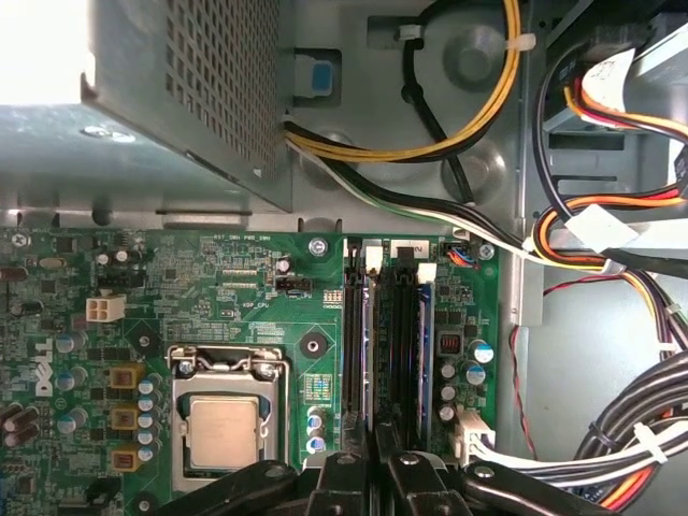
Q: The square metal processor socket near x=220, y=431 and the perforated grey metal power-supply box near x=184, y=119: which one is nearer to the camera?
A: the perforated grey metal power-supply box
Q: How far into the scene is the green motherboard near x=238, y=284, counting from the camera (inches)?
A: around 7.4 inches
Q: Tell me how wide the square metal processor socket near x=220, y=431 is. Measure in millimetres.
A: around 30 millimetres
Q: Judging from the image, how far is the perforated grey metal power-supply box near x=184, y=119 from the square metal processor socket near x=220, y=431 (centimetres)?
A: around 15.1 centimetres
